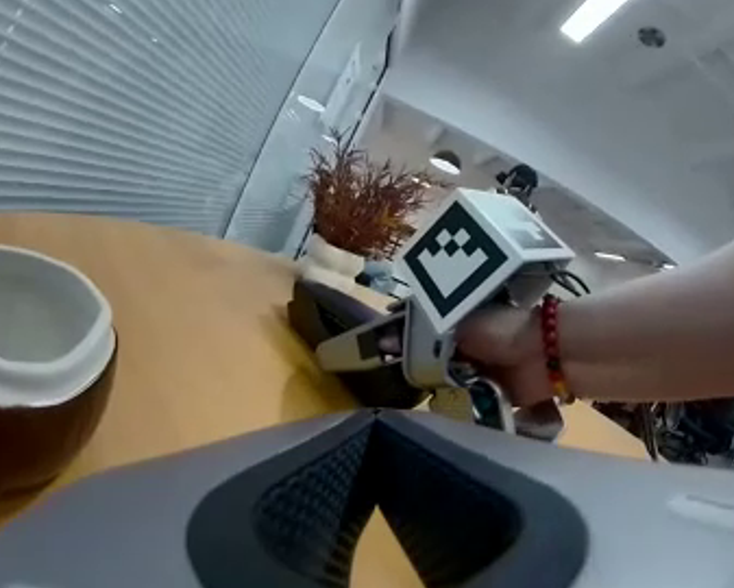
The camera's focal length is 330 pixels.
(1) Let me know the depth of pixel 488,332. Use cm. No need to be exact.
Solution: ~20 cm
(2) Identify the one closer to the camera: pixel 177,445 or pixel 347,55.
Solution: pixel 177,445
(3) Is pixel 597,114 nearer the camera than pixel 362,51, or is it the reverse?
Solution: pixel 362,51
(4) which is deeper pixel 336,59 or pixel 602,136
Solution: pixel 602,136
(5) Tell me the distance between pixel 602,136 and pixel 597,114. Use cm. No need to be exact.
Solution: ~24 cm
